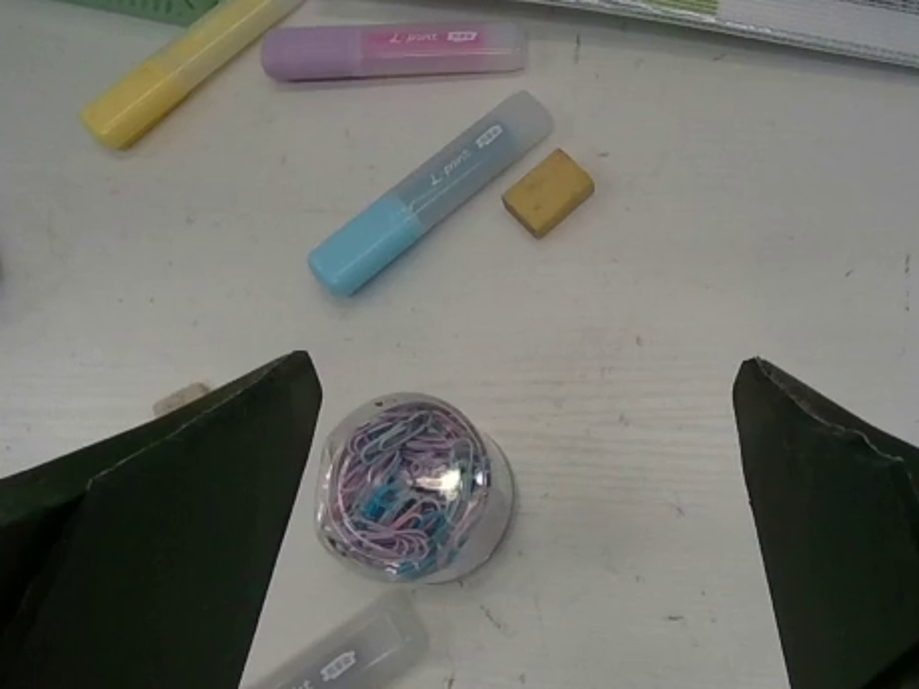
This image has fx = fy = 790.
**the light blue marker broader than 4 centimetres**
No

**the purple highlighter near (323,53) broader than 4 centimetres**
No

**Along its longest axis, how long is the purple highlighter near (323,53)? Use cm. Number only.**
11.7

